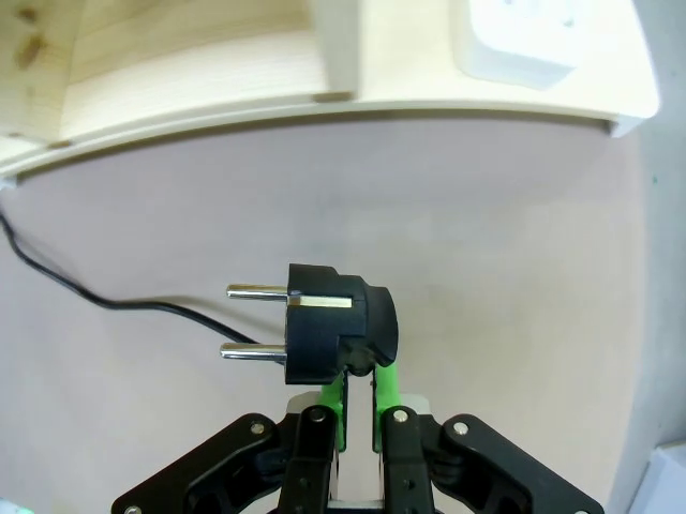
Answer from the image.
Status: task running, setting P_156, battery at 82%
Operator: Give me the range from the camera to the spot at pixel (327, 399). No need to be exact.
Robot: around 4 inches
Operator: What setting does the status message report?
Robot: P_156
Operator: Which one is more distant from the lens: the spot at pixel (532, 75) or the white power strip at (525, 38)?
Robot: the spot at pixel (532, 75)
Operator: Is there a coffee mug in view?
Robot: No, there isn't
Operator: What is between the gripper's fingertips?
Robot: A black power plug
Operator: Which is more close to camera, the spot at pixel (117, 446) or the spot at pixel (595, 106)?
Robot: the spot at pixel (595, 106)
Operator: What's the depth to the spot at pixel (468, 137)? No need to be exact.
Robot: around 10 inches
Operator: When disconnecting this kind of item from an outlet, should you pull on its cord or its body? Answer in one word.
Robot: Body
